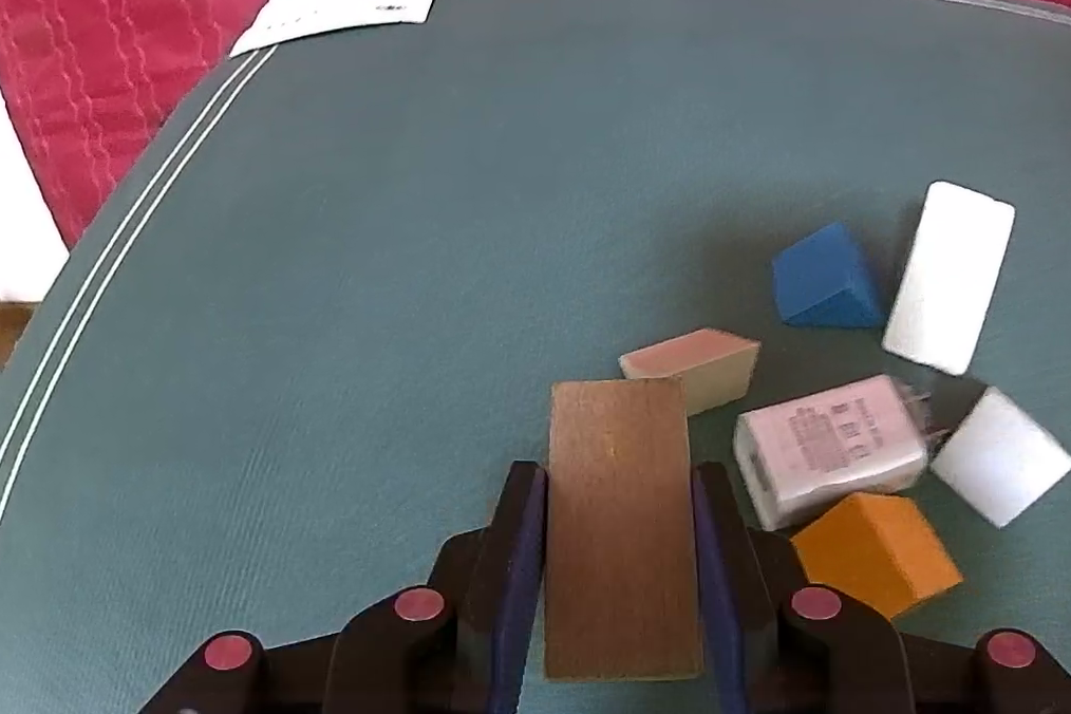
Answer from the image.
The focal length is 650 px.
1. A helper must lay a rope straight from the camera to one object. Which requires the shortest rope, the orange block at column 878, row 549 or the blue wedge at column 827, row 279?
the orange block
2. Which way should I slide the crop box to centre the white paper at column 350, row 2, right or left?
left
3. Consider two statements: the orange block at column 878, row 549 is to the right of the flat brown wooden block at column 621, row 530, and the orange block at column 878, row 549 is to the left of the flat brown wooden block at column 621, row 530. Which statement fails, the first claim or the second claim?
the second claim
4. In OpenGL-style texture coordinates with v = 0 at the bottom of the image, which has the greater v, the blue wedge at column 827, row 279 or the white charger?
the blue wedge
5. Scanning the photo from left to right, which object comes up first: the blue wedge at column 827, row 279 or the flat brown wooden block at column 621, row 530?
the flat brown wooden block
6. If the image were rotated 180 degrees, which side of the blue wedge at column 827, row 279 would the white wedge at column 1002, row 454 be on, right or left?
left
